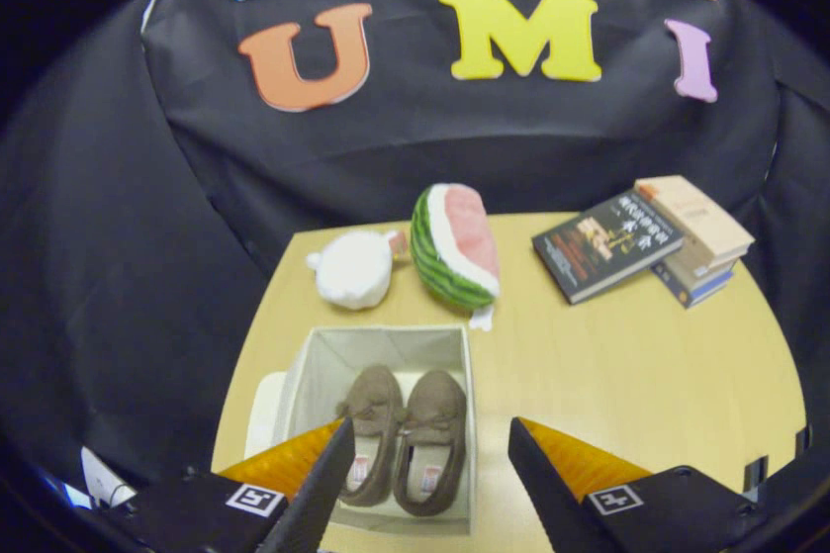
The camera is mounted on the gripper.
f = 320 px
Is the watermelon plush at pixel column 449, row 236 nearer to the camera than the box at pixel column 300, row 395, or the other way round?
the box
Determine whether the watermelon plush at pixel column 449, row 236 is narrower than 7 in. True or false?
true
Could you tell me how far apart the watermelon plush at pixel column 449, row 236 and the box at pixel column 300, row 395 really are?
34.7 cm
